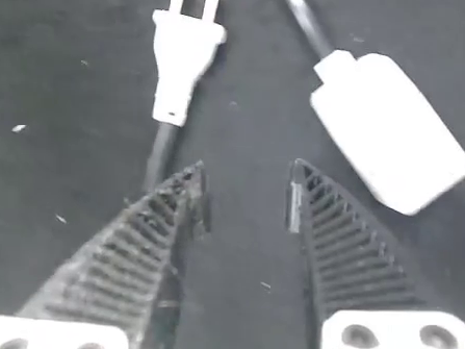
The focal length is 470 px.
Tell me the distance from the camera to the outlet socket. -> About 153 millimetres
In the real world, how wide is the outlet socket? -> About 32 millimetres
Can u tell how long the outlet socket is -> About 59 millimetres
